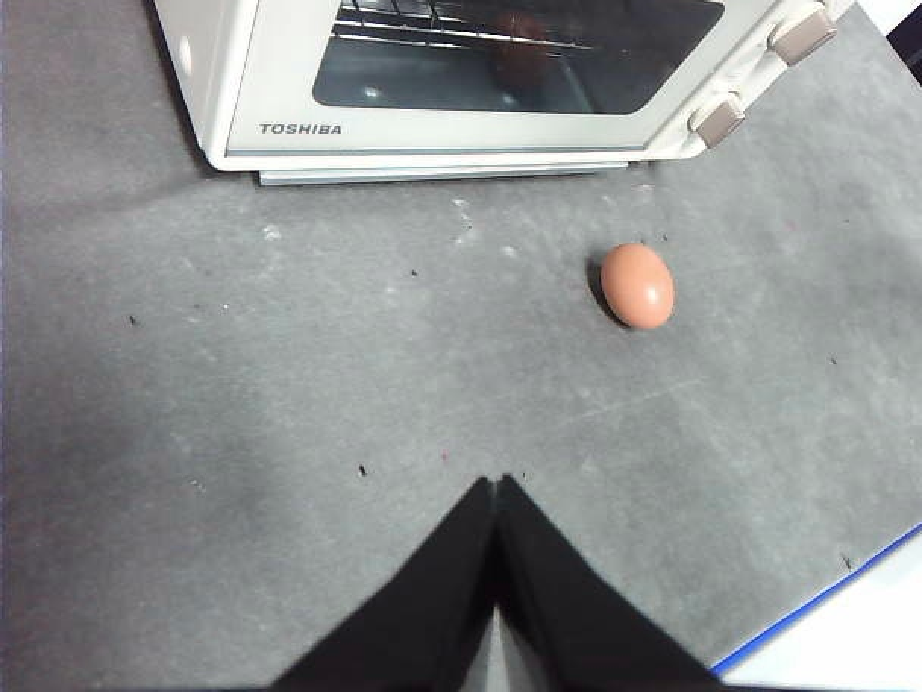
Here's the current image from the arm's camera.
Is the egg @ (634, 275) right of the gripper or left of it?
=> I'm going with right.
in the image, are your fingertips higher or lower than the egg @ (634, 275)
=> The fingertips are lower in the image.
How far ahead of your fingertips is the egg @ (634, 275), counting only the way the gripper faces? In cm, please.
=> The egg @ (634, 275) is 31.9 cm ahead.
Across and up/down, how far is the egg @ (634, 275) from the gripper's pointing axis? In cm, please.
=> It's 8.7 cm right and 5.1 cm down in the gripper's frame.
